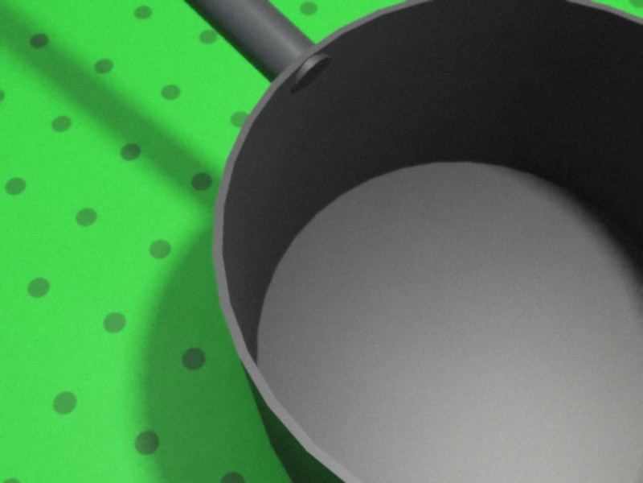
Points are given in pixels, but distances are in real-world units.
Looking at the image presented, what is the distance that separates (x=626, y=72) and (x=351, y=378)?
0.547 ft

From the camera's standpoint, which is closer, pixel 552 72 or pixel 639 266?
pixel 552 72

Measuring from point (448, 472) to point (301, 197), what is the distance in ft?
0.431

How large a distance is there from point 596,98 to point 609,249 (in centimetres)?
7.8

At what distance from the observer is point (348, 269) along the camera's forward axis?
1.253 ft

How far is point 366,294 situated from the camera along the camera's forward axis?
0.376 metres

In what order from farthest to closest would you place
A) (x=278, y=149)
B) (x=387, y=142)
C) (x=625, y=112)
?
(x=387, y=142) → (x=625, y=112) → (x=278, y=149)

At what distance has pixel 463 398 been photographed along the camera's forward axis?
1.162 feet

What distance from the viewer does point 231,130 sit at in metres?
0.422

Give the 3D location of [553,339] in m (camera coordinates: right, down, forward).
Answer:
(0.102, 0.043, 0.366)

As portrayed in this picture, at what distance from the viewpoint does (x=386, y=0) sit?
0.461m

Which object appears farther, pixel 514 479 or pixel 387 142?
pixel 387 142

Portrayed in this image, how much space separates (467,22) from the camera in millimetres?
323

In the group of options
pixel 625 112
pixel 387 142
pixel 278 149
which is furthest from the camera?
pixel 387 142

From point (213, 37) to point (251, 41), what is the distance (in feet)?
0.510

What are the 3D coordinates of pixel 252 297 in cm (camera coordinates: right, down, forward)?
(-2.8, 2.3, 34.5)

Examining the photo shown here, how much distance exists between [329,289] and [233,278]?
0.096 m

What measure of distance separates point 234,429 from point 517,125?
183mm

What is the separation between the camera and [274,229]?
1.168ft

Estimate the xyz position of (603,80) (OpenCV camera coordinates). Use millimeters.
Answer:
(113, -64, 334)

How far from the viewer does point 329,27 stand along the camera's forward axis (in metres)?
0.452

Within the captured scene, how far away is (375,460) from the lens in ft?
1.124

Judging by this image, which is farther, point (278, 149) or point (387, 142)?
point (387, 142)
